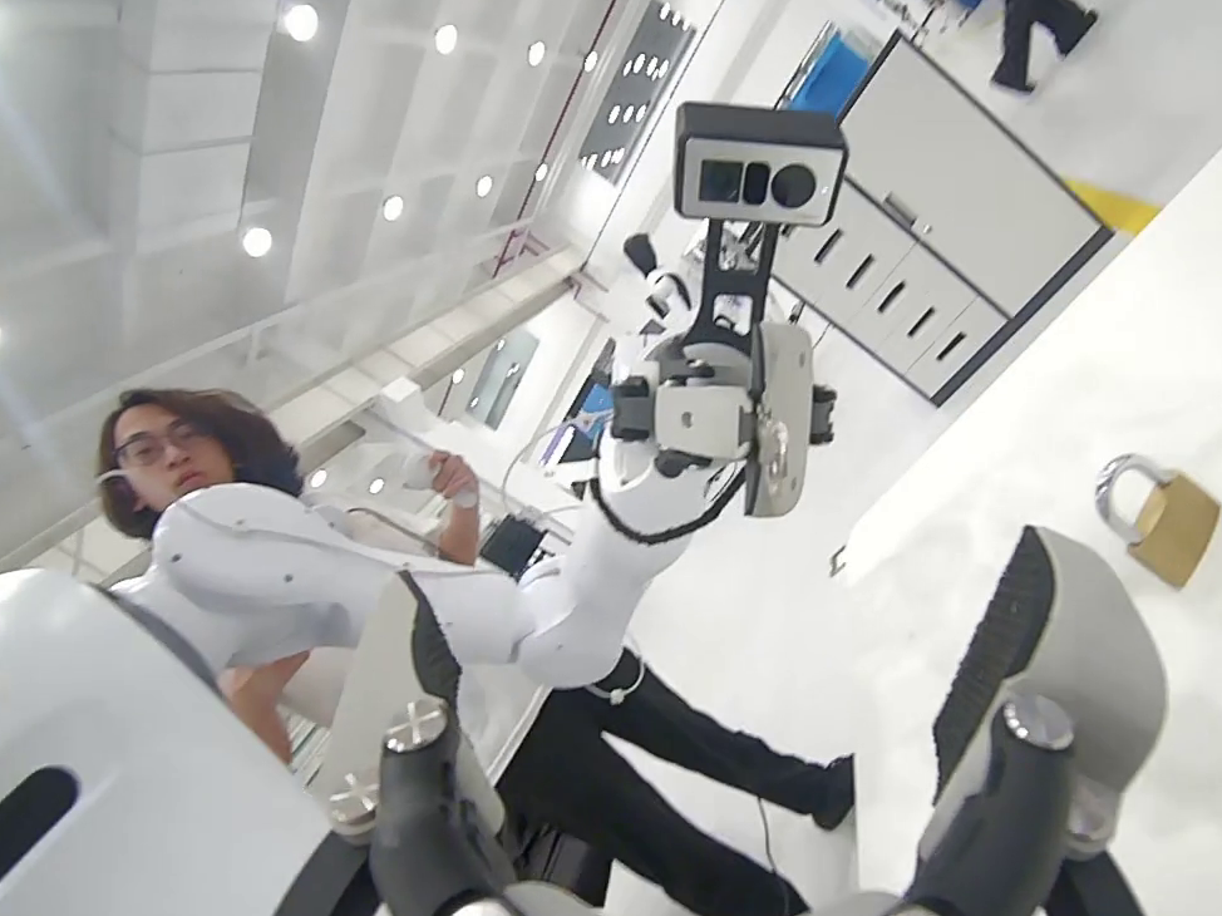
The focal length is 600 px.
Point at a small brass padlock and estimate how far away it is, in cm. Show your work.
Position in the image: (1171, 515)
Opposite edges: (1125, 550), (1185, 474)
Apparent size = sqrt((1185 - 1125)^2 + (550 - 474)^2) = 97 px
True size ≈ 4.5 cm
Depth = focal length * true size / apparent size = 600 * 4.5 / 97 = 27.8 cm
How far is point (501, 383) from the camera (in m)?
5.37
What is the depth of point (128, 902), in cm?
26.1
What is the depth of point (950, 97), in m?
1.68
